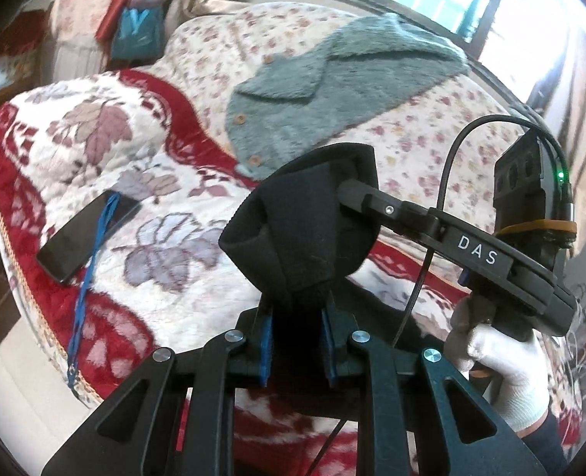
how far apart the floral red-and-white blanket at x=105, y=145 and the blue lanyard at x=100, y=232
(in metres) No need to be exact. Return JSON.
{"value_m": 0.20}
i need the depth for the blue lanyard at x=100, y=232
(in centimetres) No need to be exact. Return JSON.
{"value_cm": 21}
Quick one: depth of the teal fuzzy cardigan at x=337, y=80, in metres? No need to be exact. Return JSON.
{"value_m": 0.48}
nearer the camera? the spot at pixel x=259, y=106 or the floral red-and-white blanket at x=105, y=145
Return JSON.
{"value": "floral red-and-white blanket at x=105, y=145"}
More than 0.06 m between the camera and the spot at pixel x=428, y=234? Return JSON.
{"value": true}
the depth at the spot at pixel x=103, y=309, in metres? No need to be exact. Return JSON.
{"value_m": 0.17}
